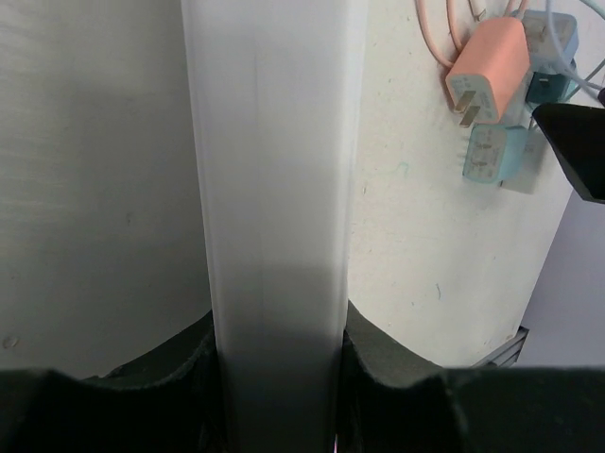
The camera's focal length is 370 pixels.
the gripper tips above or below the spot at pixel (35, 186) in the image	below
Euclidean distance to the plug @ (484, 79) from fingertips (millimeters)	160
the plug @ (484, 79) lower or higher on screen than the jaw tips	higher
